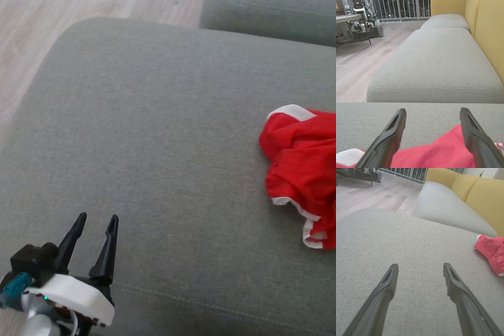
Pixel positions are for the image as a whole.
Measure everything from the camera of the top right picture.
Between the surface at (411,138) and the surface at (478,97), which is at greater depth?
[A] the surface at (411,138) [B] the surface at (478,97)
[B]

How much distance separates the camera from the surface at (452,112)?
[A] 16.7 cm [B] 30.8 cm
[B]

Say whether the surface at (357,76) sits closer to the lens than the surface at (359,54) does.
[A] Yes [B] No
[A]

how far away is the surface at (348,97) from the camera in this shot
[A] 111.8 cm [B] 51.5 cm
[A]

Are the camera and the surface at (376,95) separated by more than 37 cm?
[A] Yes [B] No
[A]

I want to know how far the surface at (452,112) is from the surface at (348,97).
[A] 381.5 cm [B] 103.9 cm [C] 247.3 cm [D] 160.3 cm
[B]

